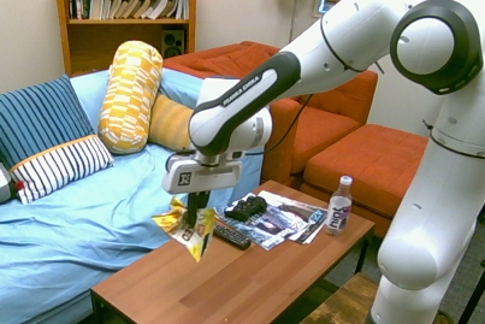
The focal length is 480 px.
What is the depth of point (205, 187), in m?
1.08
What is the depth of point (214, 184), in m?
1.10
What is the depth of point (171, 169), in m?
1.01
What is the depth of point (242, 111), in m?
0.82
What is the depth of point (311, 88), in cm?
78.5
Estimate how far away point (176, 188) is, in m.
1.04
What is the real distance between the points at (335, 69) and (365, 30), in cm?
7.2
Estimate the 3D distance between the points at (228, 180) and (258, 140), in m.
0.19
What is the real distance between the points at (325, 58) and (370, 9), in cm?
9.1
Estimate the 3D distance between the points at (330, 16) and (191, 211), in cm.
52.4
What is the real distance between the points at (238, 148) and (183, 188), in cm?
17.7
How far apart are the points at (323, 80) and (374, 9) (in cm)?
12.5
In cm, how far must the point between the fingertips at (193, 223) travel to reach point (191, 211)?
3.9
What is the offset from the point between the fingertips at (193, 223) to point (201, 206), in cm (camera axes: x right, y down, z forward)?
1.9, -3.9, -2.9
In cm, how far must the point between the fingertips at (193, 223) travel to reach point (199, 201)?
6.5
